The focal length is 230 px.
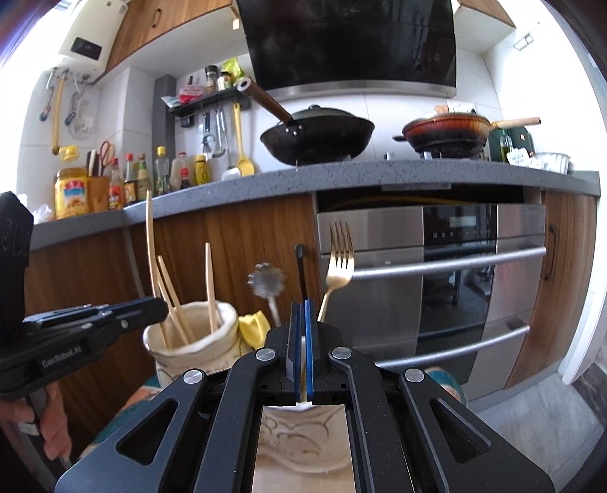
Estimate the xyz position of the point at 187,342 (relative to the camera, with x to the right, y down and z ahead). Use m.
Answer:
(-0.106, 0.084, 0.183)

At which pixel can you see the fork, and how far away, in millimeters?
[340, 262], 203 millimeters

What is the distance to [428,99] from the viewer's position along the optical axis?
80.2 centimetres

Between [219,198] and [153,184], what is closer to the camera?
[219,198]

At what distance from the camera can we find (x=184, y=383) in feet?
0.199

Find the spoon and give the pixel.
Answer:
(266, 283)

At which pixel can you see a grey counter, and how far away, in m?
(379, 175), 0.363 m

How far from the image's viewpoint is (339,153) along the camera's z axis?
62.7cm

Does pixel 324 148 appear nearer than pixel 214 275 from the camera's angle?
No

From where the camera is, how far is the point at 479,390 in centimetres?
47.0

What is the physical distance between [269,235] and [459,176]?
1.242ft

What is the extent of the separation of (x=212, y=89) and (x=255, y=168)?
437 mm

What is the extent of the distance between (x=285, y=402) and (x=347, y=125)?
0.639m

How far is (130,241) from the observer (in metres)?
0.480

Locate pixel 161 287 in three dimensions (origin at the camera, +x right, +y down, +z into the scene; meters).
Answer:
(-0.133, 0.035, 0.187)

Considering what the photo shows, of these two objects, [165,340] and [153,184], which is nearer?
[165,340]

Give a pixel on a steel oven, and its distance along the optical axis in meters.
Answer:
(455, 284), 0.417 meters

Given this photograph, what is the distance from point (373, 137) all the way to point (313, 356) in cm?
100.5

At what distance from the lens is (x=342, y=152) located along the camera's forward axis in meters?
0.627

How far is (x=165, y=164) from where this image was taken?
76.9cm

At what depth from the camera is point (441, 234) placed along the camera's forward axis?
39.9cm
